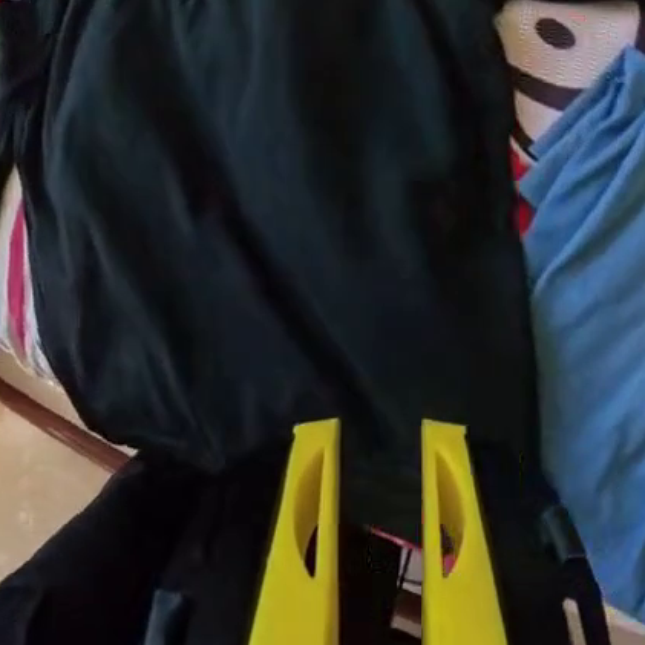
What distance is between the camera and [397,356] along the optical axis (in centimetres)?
18.4

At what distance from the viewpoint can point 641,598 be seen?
0.469 feet

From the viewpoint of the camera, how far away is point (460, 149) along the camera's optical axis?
0.554ft

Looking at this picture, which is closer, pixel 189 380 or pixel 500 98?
pixel 500 98

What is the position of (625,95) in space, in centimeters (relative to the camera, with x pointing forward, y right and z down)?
(13.5, 11.2, -9.8)

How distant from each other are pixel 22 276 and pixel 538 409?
34.0 cm

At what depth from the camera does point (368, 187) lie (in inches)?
7.09

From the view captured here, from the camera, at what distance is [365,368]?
0.191 meters

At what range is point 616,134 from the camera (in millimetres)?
143

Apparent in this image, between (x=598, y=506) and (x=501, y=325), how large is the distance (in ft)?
0.301

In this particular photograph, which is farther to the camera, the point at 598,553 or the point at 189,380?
the point at 189,380

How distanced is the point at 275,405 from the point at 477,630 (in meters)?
0.167

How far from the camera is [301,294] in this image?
19.9 cm

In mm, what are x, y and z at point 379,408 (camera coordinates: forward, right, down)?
(193, 26, 39)

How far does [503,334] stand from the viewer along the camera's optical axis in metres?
0.169

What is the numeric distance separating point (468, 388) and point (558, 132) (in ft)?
0.377

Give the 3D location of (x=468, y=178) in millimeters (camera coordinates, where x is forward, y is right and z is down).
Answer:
(172, 58, -62)

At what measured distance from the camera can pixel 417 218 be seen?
0.575 feet

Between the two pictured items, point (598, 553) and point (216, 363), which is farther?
point (216, 363)

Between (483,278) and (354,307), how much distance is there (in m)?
0.056
